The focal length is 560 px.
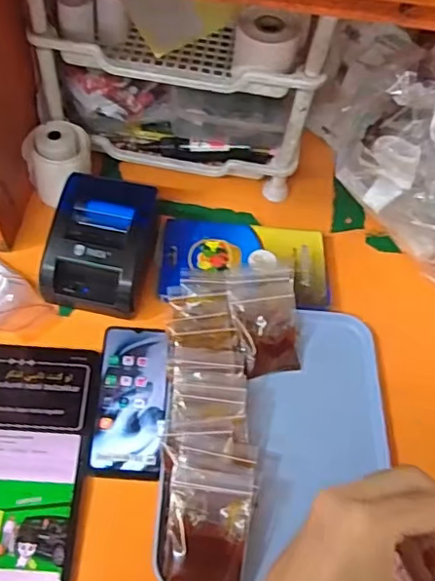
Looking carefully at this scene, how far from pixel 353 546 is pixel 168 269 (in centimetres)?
42.5

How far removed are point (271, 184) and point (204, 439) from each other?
36.9 centimetres

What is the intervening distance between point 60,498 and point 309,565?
29.0 centimetres

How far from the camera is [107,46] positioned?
0.653 m

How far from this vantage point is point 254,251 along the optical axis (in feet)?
2.206

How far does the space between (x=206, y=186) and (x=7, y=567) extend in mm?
505

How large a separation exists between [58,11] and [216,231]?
0.997 ft

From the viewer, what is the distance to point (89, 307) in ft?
2.113

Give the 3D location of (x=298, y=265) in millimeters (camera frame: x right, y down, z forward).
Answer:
(93, -29, 670)

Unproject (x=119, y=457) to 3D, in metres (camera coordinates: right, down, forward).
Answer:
(-0.097, 0.164, 0.534)

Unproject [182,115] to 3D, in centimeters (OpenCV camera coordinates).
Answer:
(-4.4, -21.1, 67.3)

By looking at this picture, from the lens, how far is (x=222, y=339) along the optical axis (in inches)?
23.67

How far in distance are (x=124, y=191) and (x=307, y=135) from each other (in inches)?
11.93

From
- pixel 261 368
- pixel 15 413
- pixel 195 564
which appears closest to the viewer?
pixel 195 564

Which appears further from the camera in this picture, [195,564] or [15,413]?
[15,413]

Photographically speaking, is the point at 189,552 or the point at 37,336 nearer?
the point at 189,552

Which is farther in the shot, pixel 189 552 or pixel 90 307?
pixel 90 307

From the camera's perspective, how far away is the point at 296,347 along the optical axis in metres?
0.617

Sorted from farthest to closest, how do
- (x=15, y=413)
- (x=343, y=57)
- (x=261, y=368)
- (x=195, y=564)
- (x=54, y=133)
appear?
(x=343, y=57) → (x=54, y=133) → (x=261, y=368) → (x=15, y=413) → (x=195, y=564)

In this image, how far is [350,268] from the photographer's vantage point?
0.710 meters

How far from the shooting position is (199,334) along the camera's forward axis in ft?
1.982

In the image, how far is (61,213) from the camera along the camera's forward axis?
0.606 m

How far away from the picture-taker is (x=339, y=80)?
0.765m
